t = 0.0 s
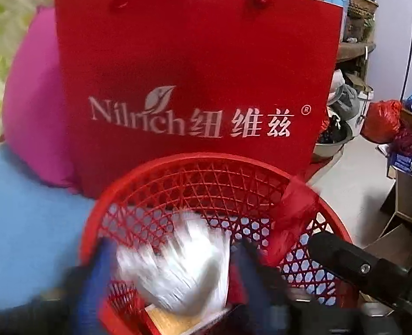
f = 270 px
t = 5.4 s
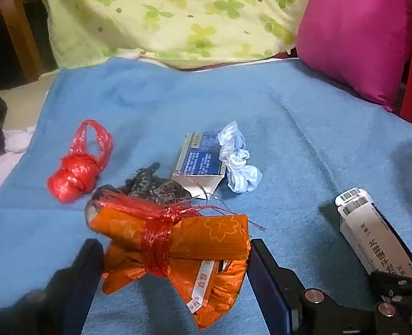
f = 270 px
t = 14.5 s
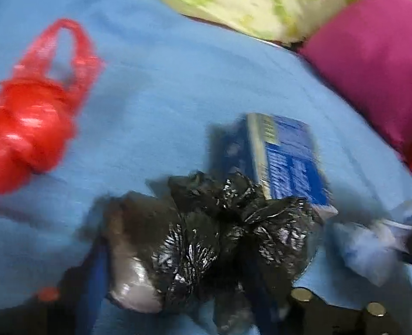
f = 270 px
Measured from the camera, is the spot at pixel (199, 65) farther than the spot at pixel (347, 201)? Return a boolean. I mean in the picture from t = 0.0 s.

False

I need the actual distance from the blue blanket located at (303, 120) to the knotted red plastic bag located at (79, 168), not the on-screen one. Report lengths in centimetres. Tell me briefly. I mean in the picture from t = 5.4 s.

Roughly 34.1 cm in a straight line.

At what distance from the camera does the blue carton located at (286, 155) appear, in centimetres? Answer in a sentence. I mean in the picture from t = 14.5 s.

That's 17.9 cm.

